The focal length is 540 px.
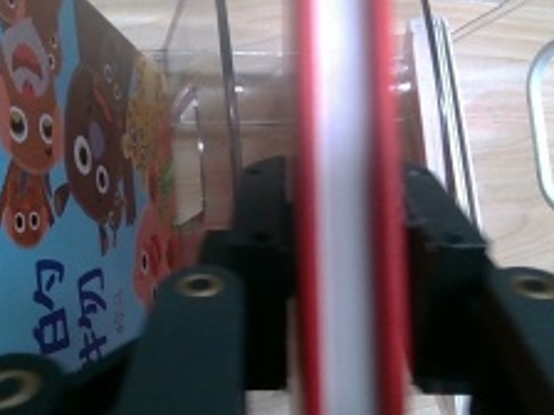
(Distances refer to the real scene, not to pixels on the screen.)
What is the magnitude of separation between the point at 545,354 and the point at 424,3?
0.17 metres

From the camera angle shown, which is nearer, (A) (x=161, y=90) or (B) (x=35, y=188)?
(B) (x=35, y=188)

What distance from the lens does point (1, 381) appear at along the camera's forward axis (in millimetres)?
62

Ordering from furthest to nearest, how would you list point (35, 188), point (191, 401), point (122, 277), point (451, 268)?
1. point (122, 277)
2. point (35, 188)
3. point (451, 268)
4. point (191, 401)

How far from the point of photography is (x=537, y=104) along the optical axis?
0.830ft

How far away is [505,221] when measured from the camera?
14.17 inches

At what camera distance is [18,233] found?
123 millimetres

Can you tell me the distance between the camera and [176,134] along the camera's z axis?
29.0cm

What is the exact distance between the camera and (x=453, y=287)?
0.268 feet

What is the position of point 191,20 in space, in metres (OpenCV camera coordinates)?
(-0.047, -0.103, 0.294)

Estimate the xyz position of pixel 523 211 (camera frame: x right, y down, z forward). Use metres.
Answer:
(0.168, 0.002, 0.365)

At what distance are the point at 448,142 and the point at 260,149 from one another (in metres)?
0.13

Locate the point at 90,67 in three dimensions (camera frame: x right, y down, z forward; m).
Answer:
(-0.061, -0.046, 0.175)

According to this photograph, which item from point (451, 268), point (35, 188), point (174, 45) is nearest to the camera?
point (451, 268)

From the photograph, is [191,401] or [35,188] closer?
[191,401]

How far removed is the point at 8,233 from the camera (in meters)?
0.12

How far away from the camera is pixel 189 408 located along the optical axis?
0.179 ft

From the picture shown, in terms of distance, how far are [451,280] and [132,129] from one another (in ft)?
0.53

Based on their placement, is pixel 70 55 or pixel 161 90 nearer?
pixel 70 55

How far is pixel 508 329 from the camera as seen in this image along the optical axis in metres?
0.07

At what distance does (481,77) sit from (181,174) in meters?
0.22

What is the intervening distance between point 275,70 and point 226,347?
0.27 metres

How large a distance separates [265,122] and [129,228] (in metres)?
0.13
